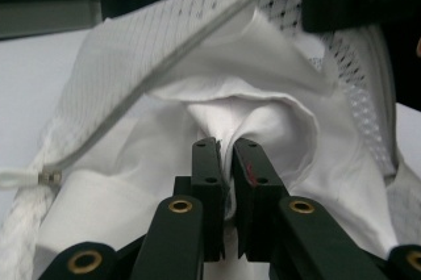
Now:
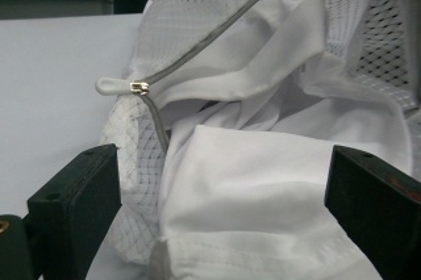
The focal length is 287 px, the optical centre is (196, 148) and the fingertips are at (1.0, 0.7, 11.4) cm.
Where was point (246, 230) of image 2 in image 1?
out of view
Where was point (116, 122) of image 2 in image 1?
[13, 229]
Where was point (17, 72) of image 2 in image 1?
out of view
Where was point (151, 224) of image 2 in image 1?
out of view
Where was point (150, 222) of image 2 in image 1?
out of view
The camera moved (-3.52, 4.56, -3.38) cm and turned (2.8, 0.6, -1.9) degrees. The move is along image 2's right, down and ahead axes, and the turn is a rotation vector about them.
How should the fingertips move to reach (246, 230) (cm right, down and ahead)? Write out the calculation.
Same point in image 1: out of view, so can't triangulate
Depth ≈ 12.4 cm
Right of the camera = (x - centre x) * depth / focal length = (246 - 196) * 12.4 / 287 = 2.2 cm
Down from the camera = (y - centre y) * depth / focal length = (230 - 148) * 12.4 / 287 = 3.5 cm
From the fingertips = (right, down, depth) - fingertips = (2.2, 3.5, 12.4) - (1.0, 0.7, 11.4) = (1.2, 2.8, 1.0) cm
If I closed now, would that point be between the fingertips? no
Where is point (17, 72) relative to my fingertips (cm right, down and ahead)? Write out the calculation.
Same point in image 1: out of view, so can't triangulate
Depth ≈ 27.0 cm
Right of the camera ≈ -17.0 cm
Down from the camera ≈ -7.2 cm
From the fingertips = (right, down, depth) - fingertips = (-17.0, -7.2, 27.0) - (1.0, 0.7, 11.4) = (-18.0, -7.9, 15.6) cm
If I closed now, would that point be between the fingertips? no
